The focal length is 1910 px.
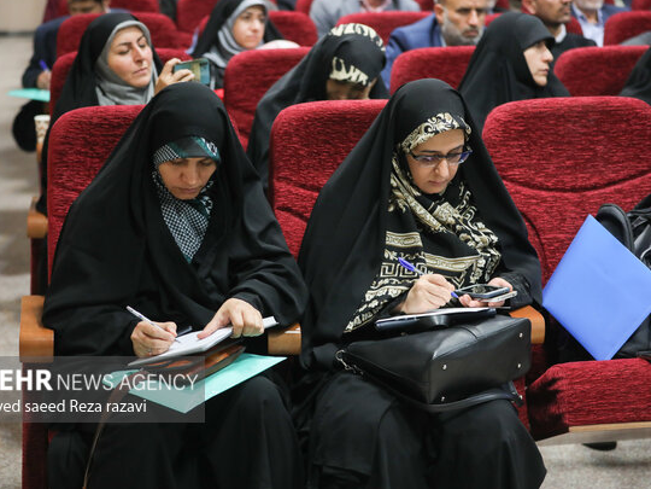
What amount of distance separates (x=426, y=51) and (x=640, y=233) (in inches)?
107

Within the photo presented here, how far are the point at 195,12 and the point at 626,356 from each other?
6878 millimetres

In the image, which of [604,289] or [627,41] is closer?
[604,289]

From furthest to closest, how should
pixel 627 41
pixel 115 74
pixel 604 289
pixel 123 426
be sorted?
pixel 627 41 → pixel 115 74 → pixel 604 289 → pixel 123 426

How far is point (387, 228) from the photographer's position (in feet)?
15.8

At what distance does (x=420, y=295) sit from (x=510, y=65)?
3.07 meters

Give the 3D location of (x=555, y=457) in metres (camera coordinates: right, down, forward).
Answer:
(0.68, 0.63, 5.65)

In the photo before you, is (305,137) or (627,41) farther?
(627,41)

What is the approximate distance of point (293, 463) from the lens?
423 cm

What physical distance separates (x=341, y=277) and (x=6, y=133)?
26.5 feet

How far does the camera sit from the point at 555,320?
519 cm

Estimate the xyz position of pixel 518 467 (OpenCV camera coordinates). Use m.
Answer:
(0.43, 0.49, 4.19)

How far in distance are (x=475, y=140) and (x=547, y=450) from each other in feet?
4.08

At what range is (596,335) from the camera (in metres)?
4.81

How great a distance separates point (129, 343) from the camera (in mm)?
4307

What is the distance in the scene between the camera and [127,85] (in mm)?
7195

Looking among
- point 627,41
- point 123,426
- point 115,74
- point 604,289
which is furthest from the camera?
point 627,41

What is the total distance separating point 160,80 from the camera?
661cm

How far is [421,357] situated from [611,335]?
0.83 metres

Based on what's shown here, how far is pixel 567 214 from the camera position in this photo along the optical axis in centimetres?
561

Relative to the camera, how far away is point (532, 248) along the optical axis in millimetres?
5085

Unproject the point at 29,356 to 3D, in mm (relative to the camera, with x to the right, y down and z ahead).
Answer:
(-650, 246, 4183)

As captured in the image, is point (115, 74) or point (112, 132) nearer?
point (112, 132)
